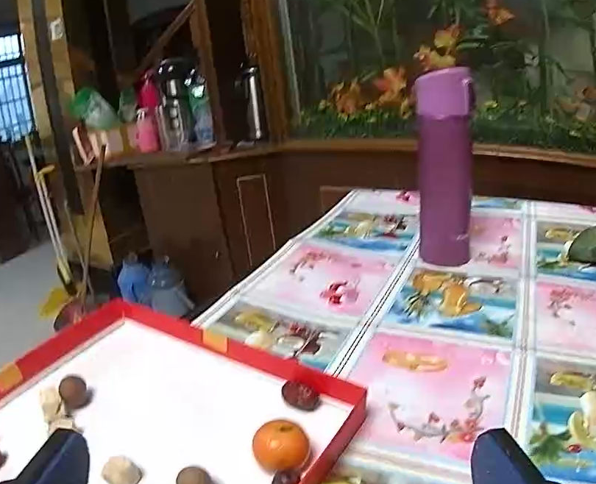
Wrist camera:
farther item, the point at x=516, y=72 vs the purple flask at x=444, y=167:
The point at x=516, y=72.
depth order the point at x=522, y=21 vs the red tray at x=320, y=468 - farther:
The point at x=522, y=21.
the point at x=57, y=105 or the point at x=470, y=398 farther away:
The point at x=57, y=105.
